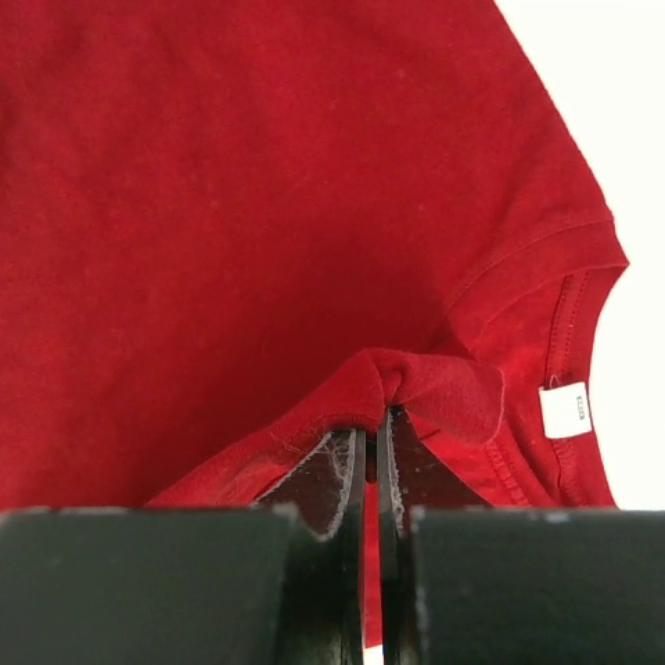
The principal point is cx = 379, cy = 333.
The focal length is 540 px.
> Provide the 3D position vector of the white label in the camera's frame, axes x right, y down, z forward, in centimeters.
(8.7, 3.3, 25.2)
